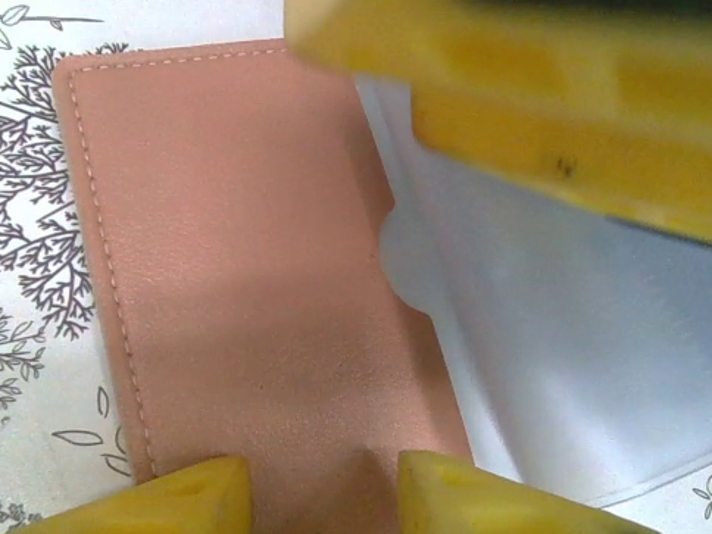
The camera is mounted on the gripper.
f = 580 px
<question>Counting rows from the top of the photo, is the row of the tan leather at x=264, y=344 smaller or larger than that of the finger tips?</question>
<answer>Smaller.</answer>
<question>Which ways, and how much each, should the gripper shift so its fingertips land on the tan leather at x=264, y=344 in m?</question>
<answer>0.011m to the left, then 0.015m up, then 0.019m forward.</answer>
